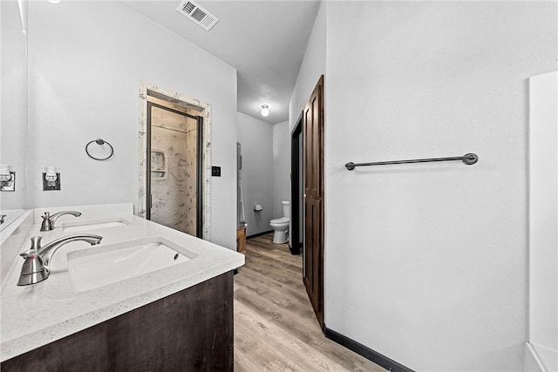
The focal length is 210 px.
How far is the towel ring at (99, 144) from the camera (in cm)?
159.2
